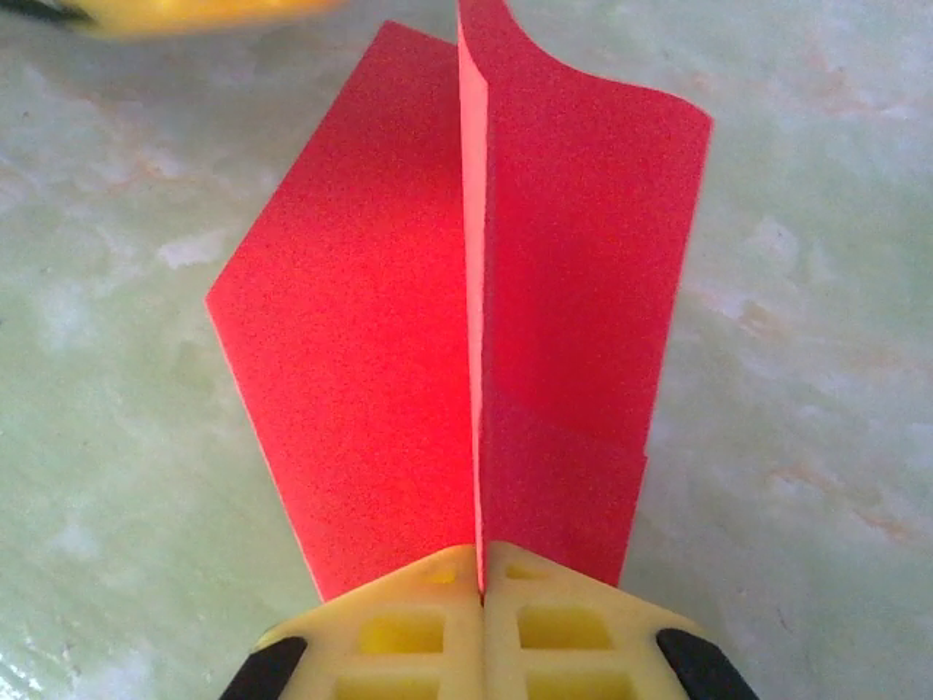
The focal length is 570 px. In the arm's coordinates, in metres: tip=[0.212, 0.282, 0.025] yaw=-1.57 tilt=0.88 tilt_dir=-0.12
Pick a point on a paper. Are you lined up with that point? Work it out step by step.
Paper: at (413, 283)
Where the gripper would land if it went straight down: (469, 579)
Error right in the picture ≈ -0.012 m
Error up in the picture ≈ 0.063 m
Picture right, in the arm's axes = (cos(yaw), sin(yaw)) = (cos(-1.57), sin(-1.57)) = (0.001, -1.000)
Picture up, in the arm's axes = (-sin(yaw), cos(yaw)) = (1.000, 0.001)
Move = error right × picture right + error up × picture up = -0.012 × (0.001, -1.000) + 0.063 × (1.000, 0.001) = (0.063, 0.012) m
Target = tip + move = (0.212, 0.282) + (0.063, 0.012) = (0.275, 0.294) m
Distance to move = √(0.063² + 0.012²) = 0.064 m
Lined up (within 0.02 m)? 0.064 ≥ 0.02, so no
